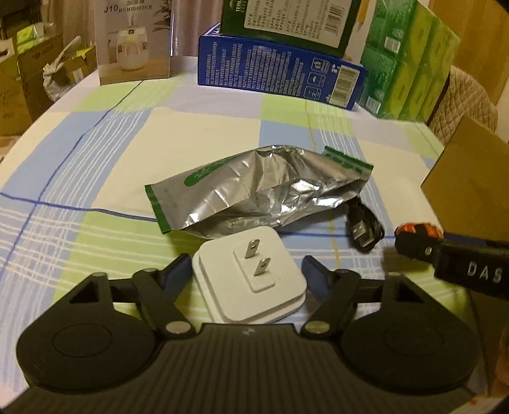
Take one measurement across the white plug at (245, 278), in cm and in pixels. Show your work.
Real size ≈ 6.1 cm
Edges: (202, 294), (295, 262)
Size in pixels = √((295 - 202)² + (294 - 262)²) = 98 px
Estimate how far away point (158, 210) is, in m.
0.16
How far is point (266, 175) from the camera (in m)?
0.18
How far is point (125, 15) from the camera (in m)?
0.25
